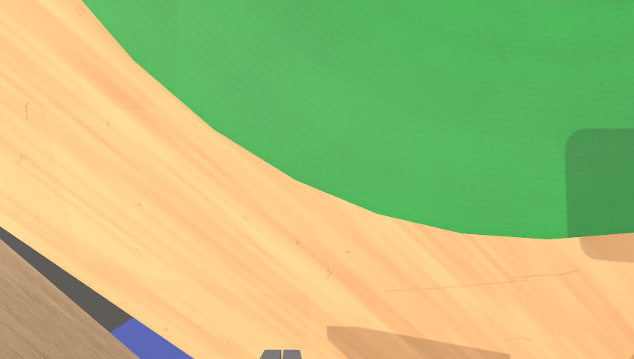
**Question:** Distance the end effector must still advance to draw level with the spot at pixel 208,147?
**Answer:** 1.9 centimetres

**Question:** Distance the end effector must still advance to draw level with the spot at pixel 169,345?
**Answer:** 2.6 centimetres

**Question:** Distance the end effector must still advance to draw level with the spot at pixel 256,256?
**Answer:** 2.2 centimetres

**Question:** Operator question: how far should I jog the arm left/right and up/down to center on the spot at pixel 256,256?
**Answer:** 1.0 centimetres left, 2.0 centimetres up

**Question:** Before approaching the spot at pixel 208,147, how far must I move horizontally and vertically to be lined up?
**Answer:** 2.1 centimetres left, 5.7 centimetres up

